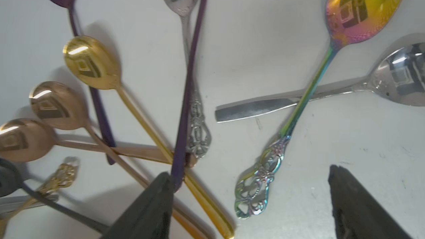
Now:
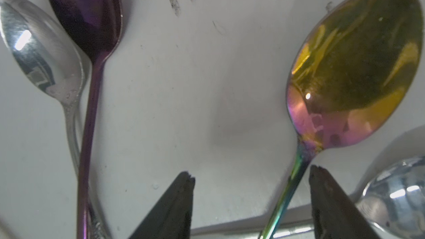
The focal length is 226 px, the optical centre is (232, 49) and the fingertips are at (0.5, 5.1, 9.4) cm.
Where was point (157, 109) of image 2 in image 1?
[239, 22]
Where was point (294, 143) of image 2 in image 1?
[328, 41]
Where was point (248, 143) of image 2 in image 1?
[296, 43]
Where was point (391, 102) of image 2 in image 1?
[390, 6]
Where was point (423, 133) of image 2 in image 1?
[413, 36]
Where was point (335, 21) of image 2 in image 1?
out of view
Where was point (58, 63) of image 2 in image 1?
out of view
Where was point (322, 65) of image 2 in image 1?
out of view
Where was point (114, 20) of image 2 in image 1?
out of view
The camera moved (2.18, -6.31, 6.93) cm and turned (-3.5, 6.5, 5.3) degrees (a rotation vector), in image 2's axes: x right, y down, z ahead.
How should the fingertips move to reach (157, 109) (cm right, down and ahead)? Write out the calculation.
Match in image 1: (239, 22)
Lens distortion: small
With the camera's turn undone = (239, 22) rotated by (3.5, -6.5, -5.3) degrees = (210, 8)
Disparity in y = 8 − 109 = -101 px
Pixels from centre = 8 − 49 = -41 px
Depth = (focal length × move down − pixels from centre × move ahead) ÷ disparity = (226 × (-6.31) − (-41) × 6.93) ÷ (-101) = (-1426.06 − (-284.13)) ÷ (-101) = -1141.93 ÷ (-101) = 11.3 cm
Right of the camera = (x − centre x) × depth ÷ focal length = (157 − 232) × 11.3 ÷ 226 = -3.8 cm
Down from the camera = (y − centre y) × depth ÷ focal length = (109 − 49) × 11.3 ÷ 226 = 3.0 cm
Offset = (right, down, depth) − fingertips = (-3.8, 3.0, 11.3) − (0.5, 5.1, 9.4) = (-4.3, -2.1, 1.9) cm
Between the fingers? no
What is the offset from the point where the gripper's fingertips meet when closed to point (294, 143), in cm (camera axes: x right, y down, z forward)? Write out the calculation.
Match in image 1: (328, 41)
Lens distortion: small
With the camera's turn undone = (328, 41) rotated by (3.5, -6.5, -5.3) degrees = (298, 20)
Disparity in y = 20 − 143 = -123 px
Pixels from centre = 20 − 49 = -29 px
Depth = (focal length × move down − pixels from centre × move ahead) ÷ disparity = (226 × (-6.31) − (-29) × 6.93) ÷ (-123) = (-1426.06 − (-200.97)) ÷ (-123) = -1225.09 ÷ (-123) = 10.0 cm
Right of the camera ≈ 2.7 cm
Down from the camera ≈ 3.9 cm
Offset = (right, down, depth) − fingertips = (2.7, 3.9, 10.0) − (0.5, 5.1, 9.4) = (2.2, -1.2, 0.6) cm
Between the fingers? maybe
